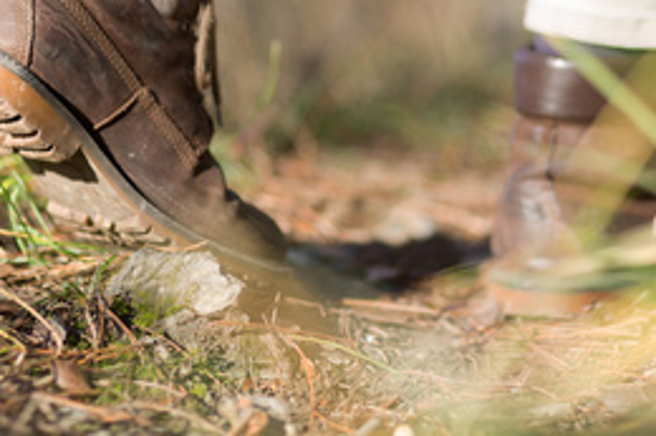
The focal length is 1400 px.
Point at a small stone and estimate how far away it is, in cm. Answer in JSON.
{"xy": [175, 283], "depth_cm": 77.1}
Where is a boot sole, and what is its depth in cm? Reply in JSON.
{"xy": [49, 144], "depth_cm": 78.7}
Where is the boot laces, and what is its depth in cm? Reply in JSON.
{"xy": [208, 34], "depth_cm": 87.4}
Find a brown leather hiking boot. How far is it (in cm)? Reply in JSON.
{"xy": [107, 64], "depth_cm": 82.0}
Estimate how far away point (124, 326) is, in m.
0.74
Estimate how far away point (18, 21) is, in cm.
79.2
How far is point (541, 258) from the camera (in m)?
0.90
